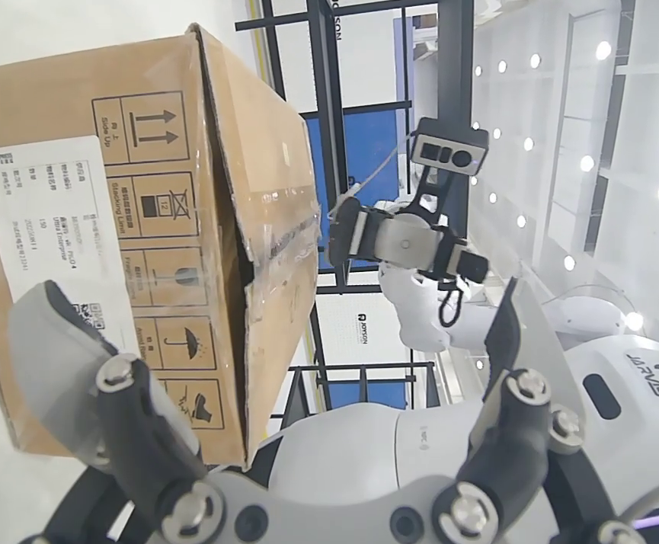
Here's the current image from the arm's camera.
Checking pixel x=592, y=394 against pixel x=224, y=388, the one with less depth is pixel x=224, y=388.
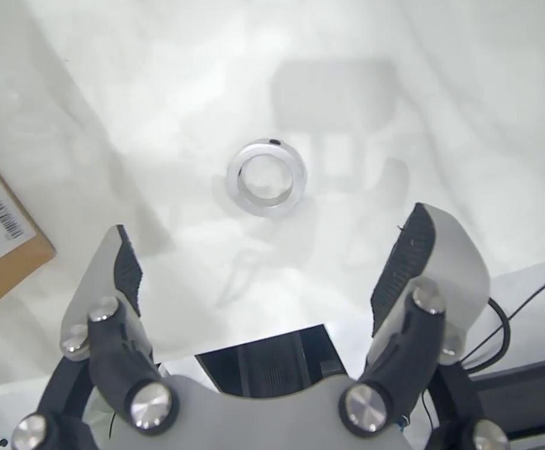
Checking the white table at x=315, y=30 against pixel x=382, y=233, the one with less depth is the white table at x=315, y=30.
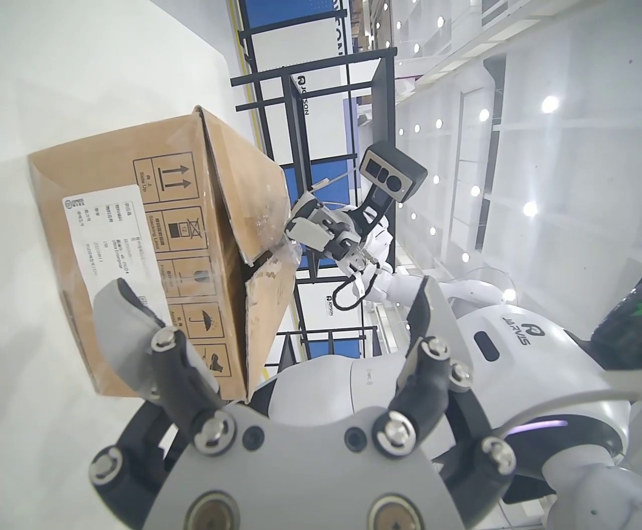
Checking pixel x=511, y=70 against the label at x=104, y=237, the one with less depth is the label at x=104, y=237.
